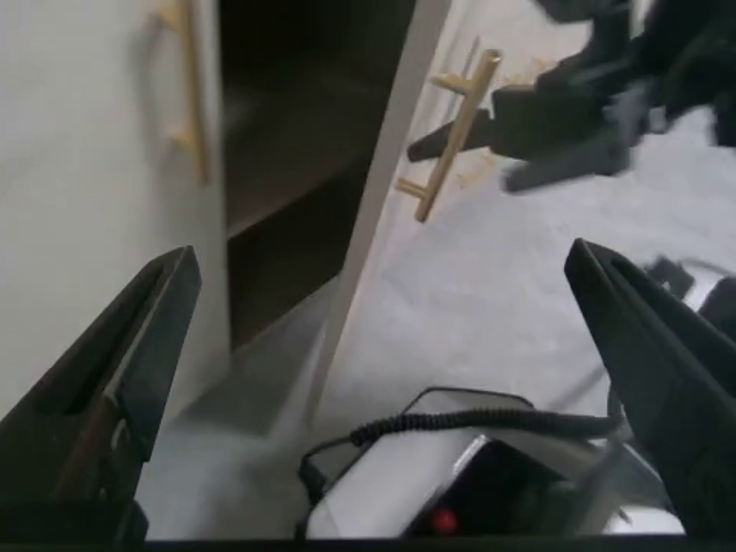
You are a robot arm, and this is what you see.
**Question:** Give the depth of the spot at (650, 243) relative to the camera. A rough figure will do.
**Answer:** Approx. 52 in.

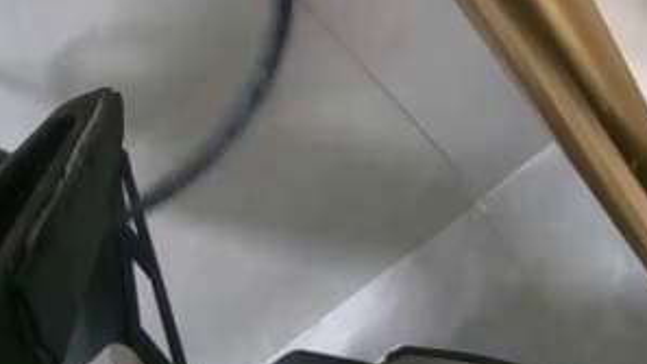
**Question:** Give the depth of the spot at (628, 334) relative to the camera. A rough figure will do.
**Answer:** Approx. 27 in.

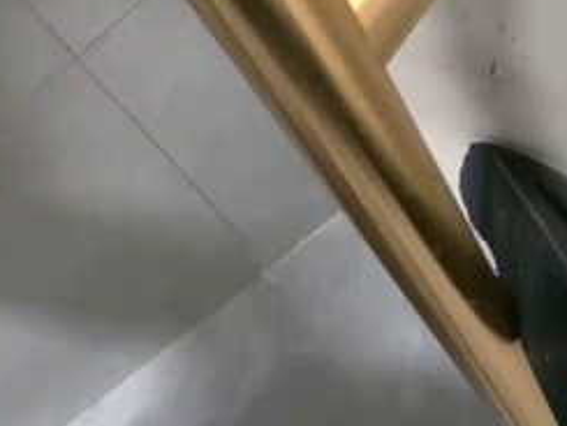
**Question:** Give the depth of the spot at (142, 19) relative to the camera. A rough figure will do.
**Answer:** Approx. 25 in.

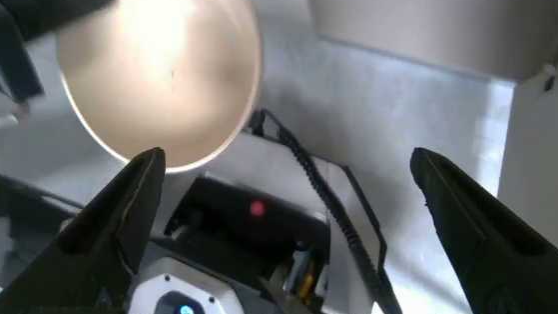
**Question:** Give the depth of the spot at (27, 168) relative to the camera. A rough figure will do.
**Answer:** Approx. 25 in.

